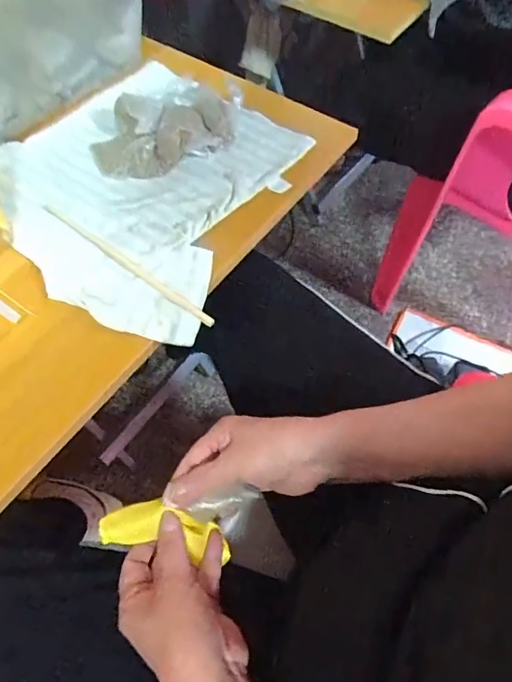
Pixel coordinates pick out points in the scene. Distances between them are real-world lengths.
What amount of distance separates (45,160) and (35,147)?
22mm

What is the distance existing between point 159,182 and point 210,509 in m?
0.34

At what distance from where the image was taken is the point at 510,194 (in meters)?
0.73

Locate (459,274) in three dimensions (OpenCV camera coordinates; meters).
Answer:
(0.457, -0.150, 1.089)

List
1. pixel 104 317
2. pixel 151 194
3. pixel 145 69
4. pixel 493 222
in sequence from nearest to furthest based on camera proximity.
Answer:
1. pixel 104 317
2. pixel 151 194
3. pixel 145 69
4. pixel 493 222

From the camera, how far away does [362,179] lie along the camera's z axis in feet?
3.74

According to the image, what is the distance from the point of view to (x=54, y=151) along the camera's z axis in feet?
1.80

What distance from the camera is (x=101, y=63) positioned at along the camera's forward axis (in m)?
0.59

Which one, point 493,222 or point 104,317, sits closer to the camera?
point 104,317

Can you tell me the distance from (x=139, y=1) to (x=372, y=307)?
720mm

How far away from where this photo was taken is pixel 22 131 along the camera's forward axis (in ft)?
1.81

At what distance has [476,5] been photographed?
2.299 feet

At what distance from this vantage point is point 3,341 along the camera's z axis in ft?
1.41

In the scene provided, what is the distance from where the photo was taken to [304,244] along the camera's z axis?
3.667ft

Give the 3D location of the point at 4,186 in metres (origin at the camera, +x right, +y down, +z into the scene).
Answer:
(-0.265, -0.163, 0.509)

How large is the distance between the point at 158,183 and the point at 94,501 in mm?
519

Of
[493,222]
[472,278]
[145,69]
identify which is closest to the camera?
[145,69]

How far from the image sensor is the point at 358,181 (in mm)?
1142

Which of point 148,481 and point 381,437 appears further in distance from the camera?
point 148,481

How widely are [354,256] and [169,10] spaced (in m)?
0.61

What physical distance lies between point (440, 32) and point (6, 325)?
74.2cm

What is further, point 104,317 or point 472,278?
point 472,278

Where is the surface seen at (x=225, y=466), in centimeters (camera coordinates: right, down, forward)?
(-2.3, 9.6, 36.7)
